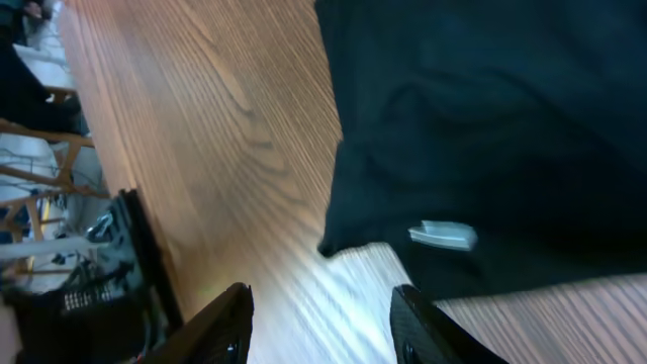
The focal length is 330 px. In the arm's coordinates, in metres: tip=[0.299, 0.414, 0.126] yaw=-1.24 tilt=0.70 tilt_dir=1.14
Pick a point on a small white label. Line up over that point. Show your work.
Small white label: pixel (442, 235)
Where the gripper would land: (429, 241)
Gap right in the picture: about 0.007 m
Gap up in the picture: about 0.005 m
Picture right, in the arm's axes = (cos(yaw), sin(yaw)) = (cos(-1.24), sin(-1.24)) = (0.325, -0.946)
Picture up, in the arm's axes = (-sin(yaw), cos(yaw)) = (0.946, 0.325)
Move = gap right * picture right + gap up * picture up = 0.007 * (0.325, -0.946) + 0.005 * (0.946, 0.325) = (0.007, -0.005) m
New position = tip + move = (0.299, 0.414) + (0.007, -0.005) = (0.306, 0.409) m
Distance to move = sqrt(0.007^2 + (-0.005)^2) = 0.009 m
Already lined up (within 0.02 m)? 0.009 < 0.02, so yes
